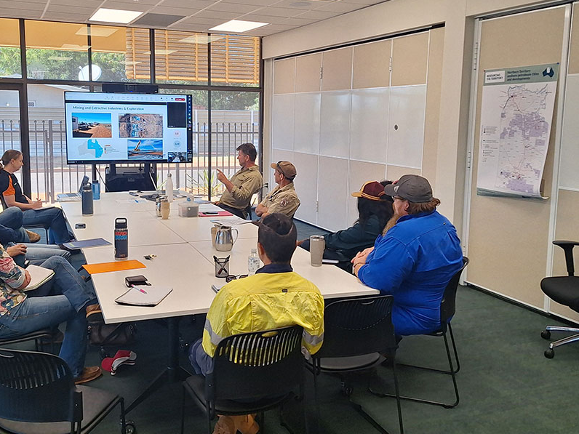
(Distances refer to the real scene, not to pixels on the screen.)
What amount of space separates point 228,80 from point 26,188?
12.0 ft

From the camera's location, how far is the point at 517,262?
504 cm

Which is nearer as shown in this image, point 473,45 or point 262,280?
point 262,280

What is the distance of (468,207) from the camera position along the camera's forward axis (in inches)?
217

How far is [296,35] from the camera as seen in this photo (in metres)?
8.11

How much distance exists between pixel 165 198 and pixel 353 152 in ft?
9.88

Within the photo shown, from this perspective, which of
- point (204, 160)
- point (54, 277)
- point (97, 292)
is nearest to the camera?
point (97, 292)

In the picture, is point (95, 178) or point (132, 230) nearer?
point (132, 230)

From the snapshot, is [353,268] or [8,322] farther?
[353,268]

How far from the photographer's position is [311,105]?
8073 millimetres

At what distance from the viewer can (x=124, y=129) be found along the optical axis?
654 cm

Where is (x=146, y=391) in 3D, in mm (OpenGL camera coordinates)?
(-815, -989, -3093)

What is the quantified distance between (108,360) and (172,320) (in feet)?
2.76

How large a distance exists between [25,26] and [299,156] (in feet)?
14.7

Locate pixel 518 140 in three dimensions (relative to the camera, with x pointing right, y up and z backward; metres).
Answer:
(2.00, 0.67, -4.83)

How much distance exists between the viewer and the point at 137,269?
314 centimetres

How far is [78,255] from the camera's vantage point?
20.2 ft

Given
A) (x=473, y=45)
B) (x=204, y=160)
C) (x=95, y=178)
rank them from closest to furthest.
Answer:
(x=473, y=45) → (x=95, y=178) → (x=204, y=160)

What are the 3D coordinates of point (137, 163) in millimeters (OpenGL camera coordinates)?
(-1939, 685, -6765)

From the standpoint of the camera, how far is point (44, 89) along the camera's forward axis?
25.5ft

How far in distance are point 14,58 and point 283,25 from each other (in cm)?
394

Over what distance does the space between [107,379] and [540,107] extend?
396 centimetres

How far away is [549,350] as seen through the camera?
4.04 m
